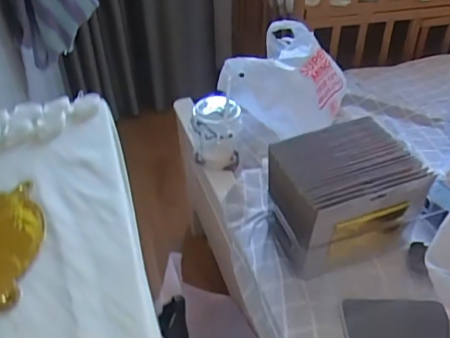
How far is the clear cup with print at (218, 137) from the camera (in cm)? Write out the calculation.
Edge pixels: (215, 94), (215, 169)
Actual size ≈ 15.2 cm
Size in the image = 169 - 94 = 75 px
Focal length ≈ 450 px
Depth = focal length * actual size / size in the image = 450 * 15.2 / 75 = 91.2 cm
